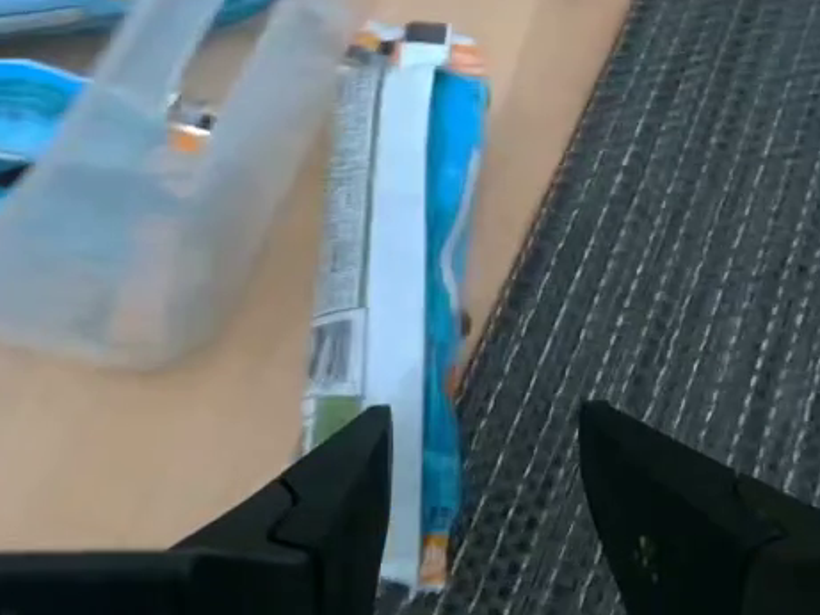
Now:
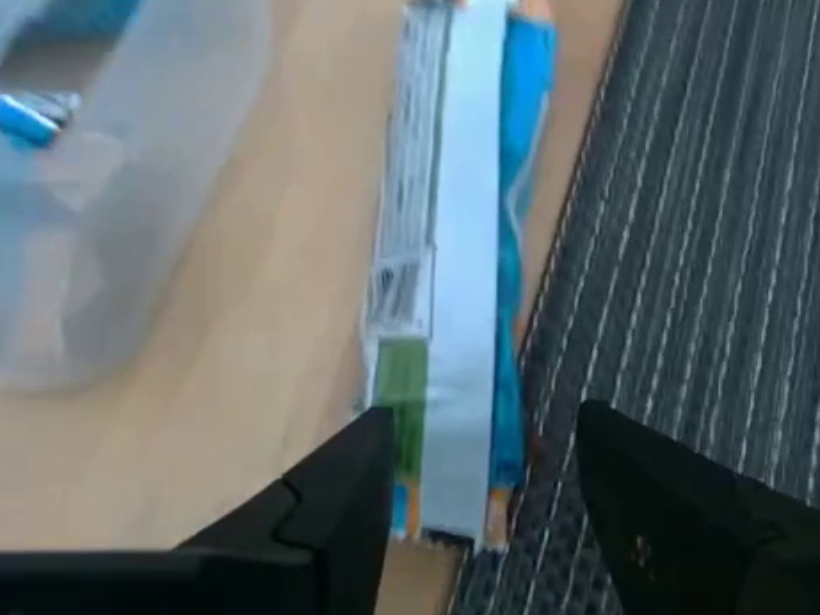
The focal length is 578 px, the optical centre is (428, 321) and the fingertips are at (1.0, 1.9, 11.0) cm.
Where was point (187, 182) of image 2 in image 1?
[268, 182]
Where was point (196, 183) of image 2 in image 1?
[274, 187]
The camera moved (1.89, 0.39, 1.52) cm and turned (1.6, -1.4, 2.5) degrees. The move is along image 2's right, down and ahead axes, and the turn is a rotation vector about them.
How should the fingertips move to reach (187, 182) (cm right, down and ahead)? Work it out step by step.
Match in image 1: (268, 182)
Lens distortion: small
Corrected for the turn = (268, 182) rotated by (-1.6, 1.4, -2.5) degrees = (279, 207)
Shift in x = 279 - 187 = 92 px
Pixels from centre = 279 - 428 = -149 px
Depth = (focal length × move right - pixels from centre × move ahead) / shift = (578 × 1.89 - (-149) × 1.52) / 92 = (1092.42 - (-226.48)) / 92 = 1318.9 / 92 = 14.3 cm
Right of the camera = (x - centre x) × depth / focal length = (187 - 428) × 14.3 / 578 = -6.0 cm
Down from the camera = (y - centre y) × depth / focal length = (182 - 321) × 14.3 / 578 = -3.4 cm
Offset = (right, down, depth) - fingertips = (-6.0, -3.4, 14.3) - (1.0, 1.9, 11.0) = (-7.0, -5.3, 3.3) cm
If I closed now, would that point be between the fingertips? no
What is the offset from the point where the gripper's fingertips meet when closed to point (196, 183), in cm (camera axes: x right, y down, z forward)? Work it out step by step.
Match in image 1: (274, 187)
Lens distortion: small
Corrected for the turn = (274, 187) rotated by (-1.6, 1.4, -2.5) degrees = (285, 211)
Shift in x = 285 - 196 = 89 px
Pixels from centre = 285 - 428 = -143 px
Depth = (focal length × move right - pixels from centre × move ahead) / shift = (578 × 1.89 - (-143) × 1.52) / 89 = (1092.42 - (-217.36)) / 89 = 1309.78 / 89 = 14.7 cm
Right of the camera = (x - centre x) × depth / focal length = (196 - 428) × 14.7 / 578 = -5.9 cm
Down from the camera = (y - centre y) × depth / focal length = (183 - 321) × 14.7 / 578 = -3.5 cm
Offset = (right, down, depth) - fingertips = (-5.9, -3.5, 14.7) - (1.0, 1.9, 11.0) = (-6.9, -5.4, 3.7) cm
If I closed now, would that point be between the fingertips? no
